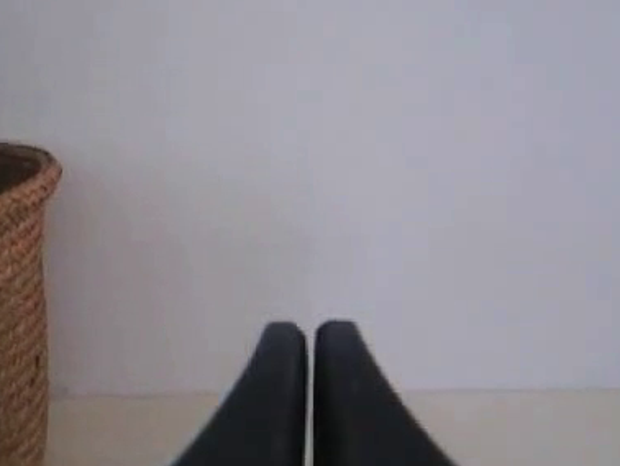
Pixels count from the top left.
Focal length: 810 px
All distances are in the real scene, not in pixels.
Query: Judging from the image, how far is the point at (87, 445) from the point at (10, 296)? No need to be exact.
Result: Roughly 196 mm
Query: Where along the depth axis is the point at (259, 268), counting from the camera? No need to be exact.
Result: Roughly 721 mm
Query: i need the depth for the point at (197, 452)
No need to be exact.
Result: Roughly 84 mm
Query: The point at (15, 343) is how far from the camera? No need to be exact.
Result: Roughly 576 mm
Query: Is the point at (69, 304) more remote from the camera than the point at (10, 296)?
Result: Yep
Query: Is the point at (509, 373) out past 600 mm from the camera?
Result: Yep
